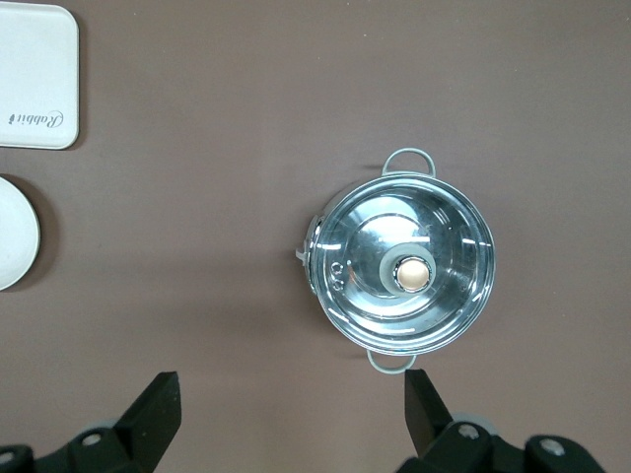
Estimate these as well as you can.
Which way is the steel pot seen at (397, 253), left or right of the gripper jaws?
right
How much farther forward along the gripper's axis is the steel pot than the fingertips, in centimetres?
approx. 30.9 cm
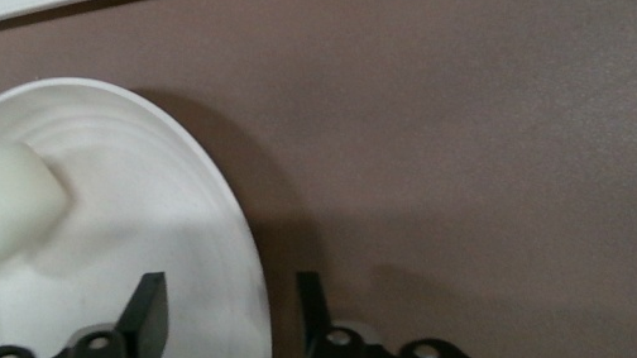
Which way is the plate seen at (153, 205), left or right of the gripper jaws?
left
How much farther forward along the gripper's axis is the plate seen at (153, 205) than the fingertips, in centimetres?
approx. 4.1 cm
